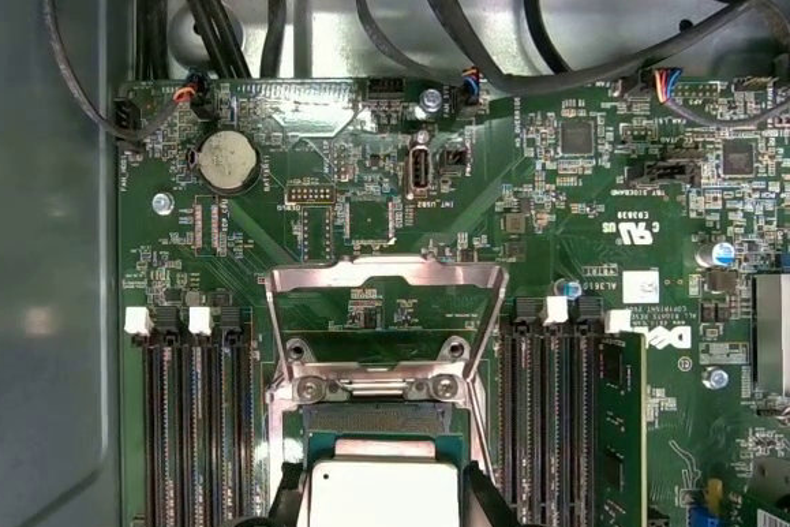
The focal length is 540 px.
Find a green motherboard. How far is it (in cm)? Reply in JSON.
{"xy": [631, 417], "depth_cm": 16.4}
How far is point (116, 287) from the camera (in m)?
0.188
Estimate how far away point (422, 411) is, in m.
0.155
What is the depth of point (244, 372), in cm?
18.7
